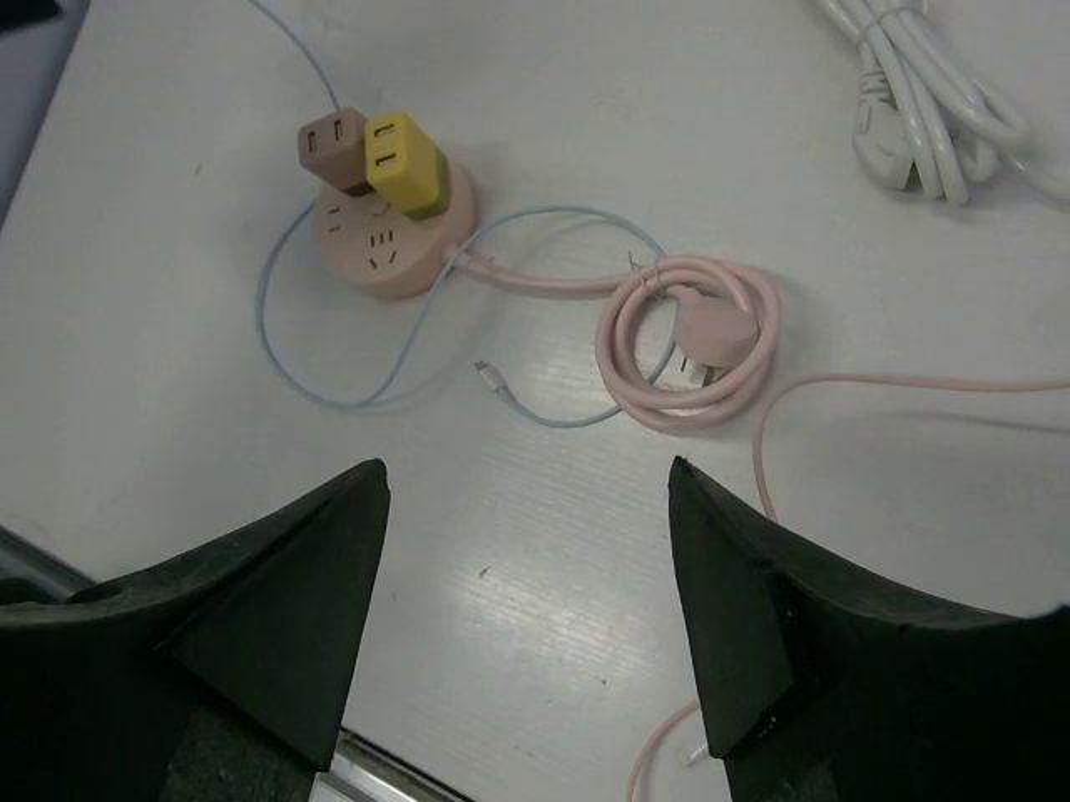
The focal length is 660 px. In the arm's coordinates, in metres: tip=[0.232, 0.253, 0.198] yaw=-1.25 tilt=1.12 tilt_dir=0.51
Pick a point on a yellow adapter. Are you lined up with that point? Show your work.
Yellow adapter: at (407, 162)
Going straight down, the gripper lands at: (687, 510)
Offset right in the image ≈ -0.120 m
Offset up in the image ≈ 0.174 m
Image right, in the arm's axes = (cos(yaw), sin(yaw)) = (cos(-1.25), sin(-1.25)) = (0.315, -0.949)
Image up, in the arm's axes = (-sin(yaw), cos(yaw)) = (0.949, 0.315)
Move = offset right × image right + offset up × image up = -0.120 × (0.315, -0.949) + 0.174 × (0.949, 0.315) = (0.127, 0.169) m
New position = tip + move = (0.232, 0.253) + (0.127, 0.169) = (0.359, 0.422) m
Distance to move = √(0.127² + 0.169²) = 0.211 m
Lined up (within 0.02 m)? 0.211 ≥ 0.02, so no
